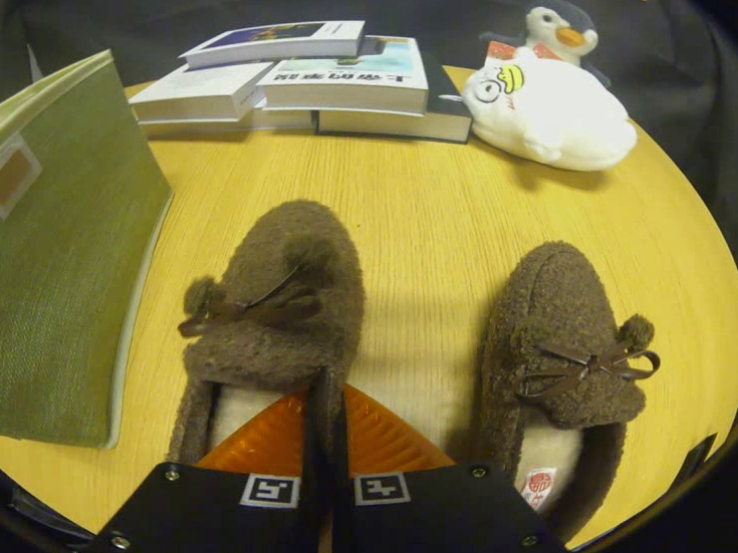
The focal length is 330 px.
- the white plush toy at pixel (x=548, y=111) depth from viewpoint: 0.238 m.
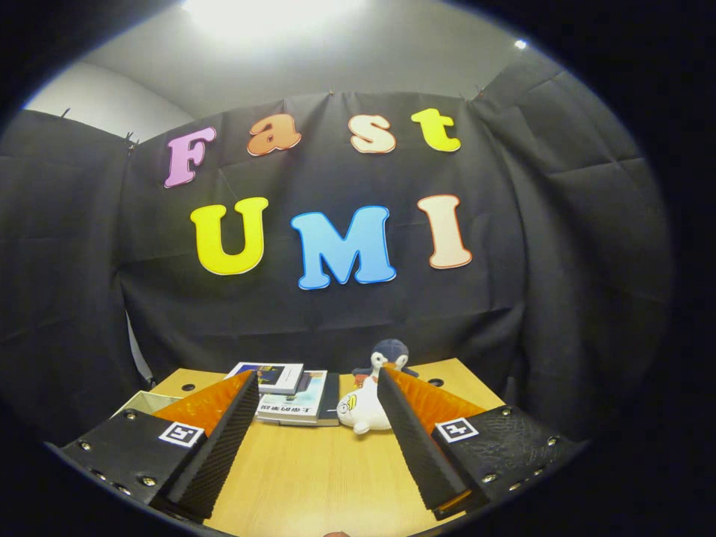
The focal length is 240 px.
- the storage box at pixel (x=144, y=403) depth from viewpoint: 0.321 m.
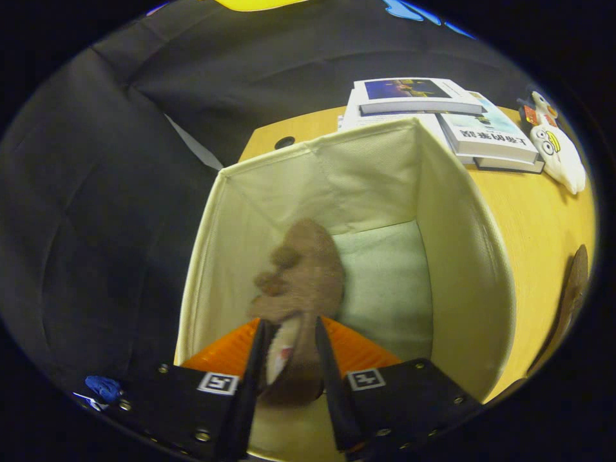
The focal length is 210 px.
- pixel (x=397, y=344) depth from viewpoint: 0.175 m.
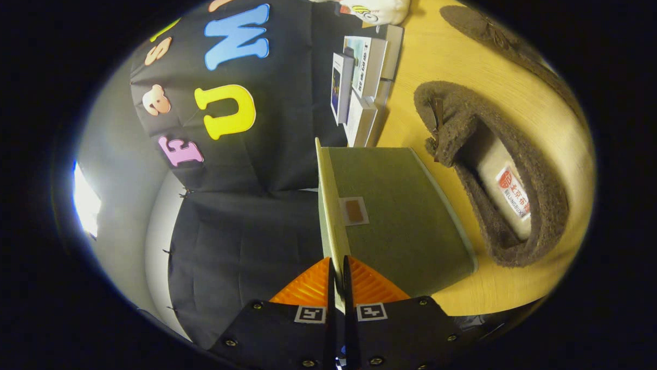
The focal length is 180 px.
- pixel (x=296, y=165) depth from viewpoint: 1.018 m.
